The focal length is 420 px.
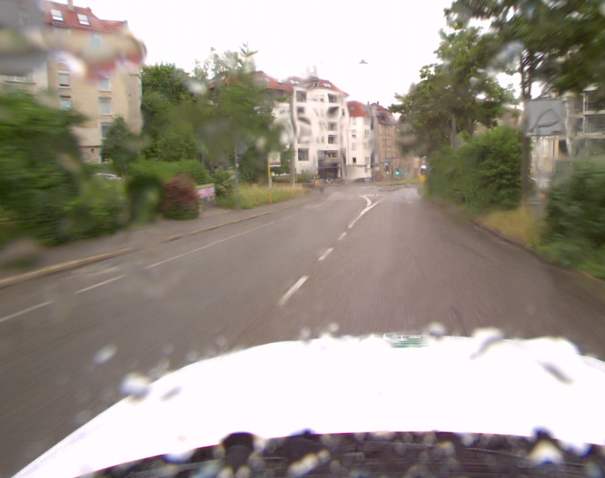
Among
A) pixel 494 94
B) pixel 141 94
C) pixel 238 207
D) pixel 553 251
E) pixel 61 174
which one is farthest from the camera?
pixel 141 94

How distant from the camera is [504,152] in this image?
42.5 feet

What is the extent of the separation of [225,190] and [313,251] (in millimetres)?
14611

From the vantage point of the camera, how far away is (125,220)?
46.3 feet

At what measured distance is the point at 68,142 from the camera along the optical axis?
39.9 feet

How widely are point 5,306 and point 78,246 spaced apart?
520 centimetres

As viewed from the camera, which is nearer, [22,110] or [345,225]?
[22,110]

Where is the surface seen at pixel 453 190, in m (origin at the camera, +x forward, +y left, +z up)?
(20.51, -7.85, 2.36)

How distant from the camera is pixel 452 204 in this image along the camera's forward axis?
20.2 m

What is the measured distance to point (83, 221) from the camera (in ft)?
40.5

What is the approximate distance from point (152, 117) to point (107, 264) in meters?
65.8

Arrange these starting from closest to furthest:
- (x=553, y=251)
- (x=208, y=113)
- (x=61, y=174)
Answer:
(x=553, y=251)
(x=61, y=174)
(x=208, y=113)

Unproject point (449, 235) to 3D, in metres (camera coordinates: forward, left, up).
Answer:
(11.15, -4.11, 0.04)

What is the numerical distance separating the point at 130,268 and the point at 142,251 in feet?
7.69

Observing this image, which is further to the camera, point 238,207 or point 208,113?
point 208,113

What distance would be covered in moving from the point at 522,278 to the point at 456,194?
15.2 metres

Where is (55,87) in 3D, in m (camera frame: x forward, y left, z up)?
(57.74, 30.00, 19.09)

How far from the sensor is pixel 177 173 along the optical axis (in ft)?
57.3

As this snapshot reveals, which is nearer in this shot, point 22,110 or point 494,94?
point 22,110

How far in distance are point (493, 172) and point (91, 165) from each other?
39.6ft

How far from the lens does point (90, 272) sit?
9.22 m

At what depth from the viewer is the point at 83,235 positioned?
12.4 meters

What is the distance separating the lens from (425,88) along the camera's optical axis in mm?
21045
